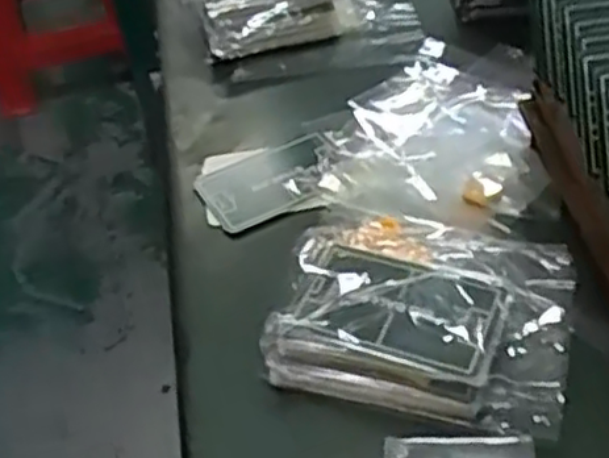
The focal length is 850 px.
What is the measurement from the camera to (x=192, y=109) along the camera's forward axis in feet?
1.76

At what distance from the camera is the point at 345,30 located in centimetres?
58.3

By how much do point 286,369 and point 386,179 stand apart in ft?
0.45

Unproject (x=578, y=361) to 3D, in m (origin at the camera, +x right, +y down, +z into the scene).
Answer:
(0.117, 0.057, 0.365)

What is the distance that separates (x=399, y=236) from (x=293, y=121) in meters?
0.13

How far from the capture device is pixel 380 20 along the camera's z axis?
58.3 cm

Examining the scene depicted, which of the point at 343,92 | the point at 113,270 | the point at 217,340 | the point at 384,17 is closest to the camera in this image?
the point at 217,340

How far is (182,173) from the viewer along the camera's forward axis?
49.4 centimetres

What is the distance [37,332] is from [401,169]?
1150mm

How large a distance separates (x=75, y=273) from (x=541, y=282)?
4.317 ft

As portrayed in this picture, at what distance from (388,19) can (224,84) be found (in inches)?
4.82

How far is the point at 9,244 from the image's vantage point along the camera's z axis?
1.80m

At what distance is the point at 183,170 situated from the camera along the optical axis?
495 millimetres

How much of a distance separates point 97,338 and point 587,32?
47.42 inches

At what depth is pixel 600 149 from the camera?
0.34m

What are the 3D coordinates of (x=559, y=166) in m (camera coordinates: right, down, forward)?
(0.132, -0.032, 0.438)

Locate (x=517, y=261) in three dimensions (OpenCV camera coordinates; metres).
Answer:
(0.097, 0.015, 0.387)

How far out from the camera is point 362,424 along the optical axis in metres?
0.35

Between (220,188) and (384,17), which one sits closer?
(220,188)

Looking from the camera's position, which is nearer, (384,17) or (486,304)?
(486,304)

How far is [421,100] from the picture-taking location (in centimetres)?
48.8

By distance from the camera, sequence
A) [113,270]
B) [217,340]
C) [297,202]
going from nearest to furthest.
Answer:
[217,340] → [297,202] → [113,270]

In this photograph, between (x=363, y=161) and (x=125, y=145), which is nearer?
(x=363, y=161)
